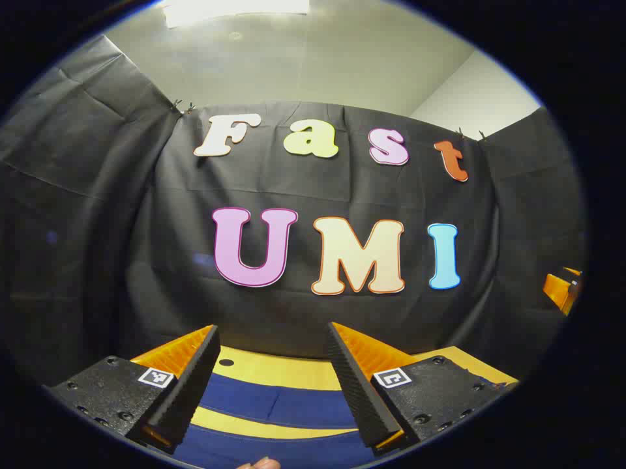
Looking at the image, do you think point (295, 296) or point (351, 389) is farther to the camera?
point (295, 296)

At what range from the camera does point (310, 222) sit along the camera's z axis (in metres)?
0.680

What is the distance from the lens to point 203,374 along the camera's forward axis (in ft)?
0.249

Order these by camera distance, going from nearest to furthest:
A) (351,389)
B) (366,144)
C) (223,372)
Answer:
(351,389) < (223,372) < (366,144)

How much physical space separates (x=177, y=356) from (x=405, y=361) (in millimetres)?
120

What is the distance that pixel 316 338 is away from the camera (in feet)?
2.194

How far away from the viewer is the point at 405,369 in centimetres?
6.7

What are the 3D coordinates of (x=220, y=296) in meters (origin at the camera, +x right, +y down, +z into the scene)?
(-0.327, 0.259, 0.670)

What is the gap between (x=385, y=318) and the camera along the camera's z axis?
0.671 metres

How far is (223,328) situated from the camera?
0.670 metres

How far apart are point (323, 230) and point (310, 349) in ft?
1.645

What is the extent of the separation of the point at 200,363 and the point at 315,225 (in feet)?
2.012

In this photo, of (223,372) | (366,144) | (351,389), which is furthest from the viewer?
(366,144)

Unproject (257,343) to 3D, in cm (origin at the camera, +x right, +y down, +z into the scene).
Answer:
(-19.2, 47.7, 67.7)

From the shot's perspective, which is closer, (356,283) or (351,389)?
(351,389)

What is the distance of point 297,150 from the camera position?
71.7 centimetres

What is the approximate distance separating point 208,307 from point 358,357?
0.749 metres

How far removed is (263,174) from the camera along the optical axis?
0.718m

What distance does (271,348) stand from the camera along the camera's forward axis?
26.73 inches

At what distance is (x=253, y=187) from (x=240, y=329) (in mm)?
605

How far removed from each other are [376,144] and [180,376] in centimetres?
87.0

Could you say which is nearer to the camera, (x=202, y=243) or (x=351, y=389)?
(x=351, y=389)

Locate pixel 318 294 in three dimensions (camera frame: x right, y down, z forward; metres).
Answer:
(0.023, 0.224, 0.661)
